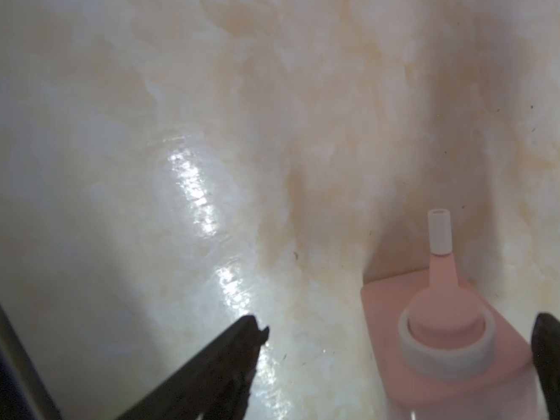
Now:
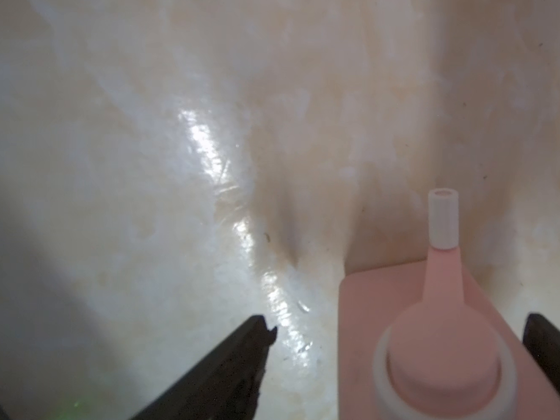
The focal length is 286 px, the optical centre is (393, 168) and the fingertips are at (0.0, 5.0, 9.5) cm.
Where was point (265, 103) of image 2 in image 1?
[300, 152]
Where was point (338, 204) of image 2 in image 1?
[352, 229]
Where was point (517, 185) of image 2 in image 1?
[488, 213]
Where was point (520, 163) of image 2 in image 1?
[489, 196]
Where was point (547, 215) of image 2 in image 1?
[513, 237]
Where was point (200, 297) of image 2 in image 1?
[239, 308]
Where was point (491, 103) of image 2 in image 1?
[465, 151]
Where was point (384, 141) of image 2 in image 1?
[387, 180]
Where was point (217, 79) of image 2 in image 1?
[267, 136]
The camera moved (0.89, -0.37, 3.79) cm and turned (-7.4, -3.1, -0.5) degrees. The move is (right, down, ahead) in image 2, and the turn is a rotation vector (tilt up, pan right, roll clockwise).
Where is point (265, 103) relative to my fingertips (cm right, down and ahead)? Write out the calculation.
Match in image 1: (300, 152)
Lens distortion: small
Corrected for the turn = (300, 152) rotated by (7.4, 3.1, 0.5) degrees = (316, 114)
Disparity in x = 316 − 265 = 51 px
Pixels from centre = 316 − 393 = -77 px
Depth = (focal length × move right − pixels from centre × move ahead) ÷ disparity = (286 × 0.89 − (-77) × 3.79) ÷ 51 = (254.54 − (-291.83)) ÷ 51 = 546.37 ÷ 51 = 10.7 cm
Right of the camera = (x − centre x) × depth ÷ focal length = (265 − 393) × 10.7 ÷ 286 = -4.8 cm
Down from the camera = (y − centre y) × depth ÷ focal length = (103 − 168) × 10.7 ÷ 286 = -2.4 cm
From the fingertips = (right, down, depth) − fingertips = (-4.8, -2.4, 10.7) − (0.0, 5.0, 9.5) = (-4.8, -7.4, 1.2) cm
Between the fingers? no
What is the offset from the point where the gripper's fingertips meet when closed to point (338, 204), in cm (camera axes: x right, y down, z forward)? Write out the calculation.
Match in image 1: (352, 229)
Lens distortion: small
Corrected for the turn = (352, 229) rotated by (7.4, 3.1, 0.5) degrees = (368, 191)
Disparity in x = 368 − 338 = 30 px
Pixels from centre = 368 − 393 = -25 px
Depth = (focal length × move right − pixels from centre × move ahead) ÷ disparity = (286 × 0.89 − (-25) × 3.79) ÷ 30 = (254.54 − (-94.75)) ÷ 30 = 349.29 ÷ 30 = 11.6 cm
Right of the camera = (x − centre x) × depth ÷ focal length = (338 − 393) × 11.6 ÷ 286 = -2.2 cm
Down from the camera = (y − centre y) × depth ÷ focal length = (204 − 168) × 11.6 ÷ 286 = 1.5 cm
From the fingertips = (right, down, depth) − fingertips = (-2.2, 1.5, 11.6) − (0.0, 5.0, 9.5) = (-2.2, -3.5, 2.1) cm
Between the fingers? no
